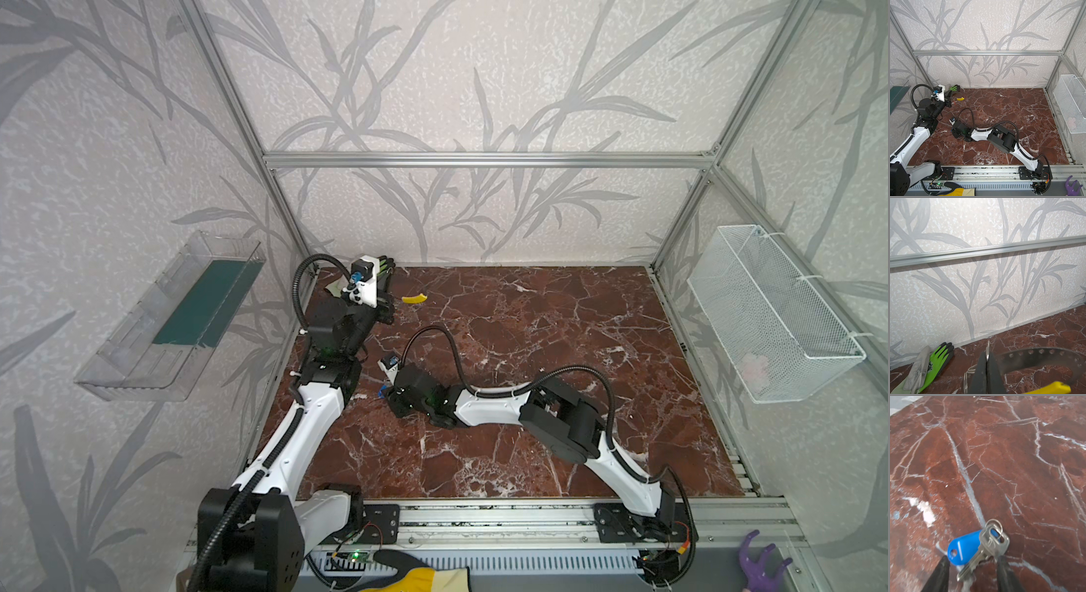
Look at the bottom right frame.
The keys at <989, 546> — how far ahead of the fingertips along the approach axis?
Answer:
The keys at <989, 546>: 1.8 centimetres.
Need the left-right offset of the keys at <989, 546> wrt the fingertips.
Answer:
For the keys at <989, 546>: 1.7 centimetres to the right.
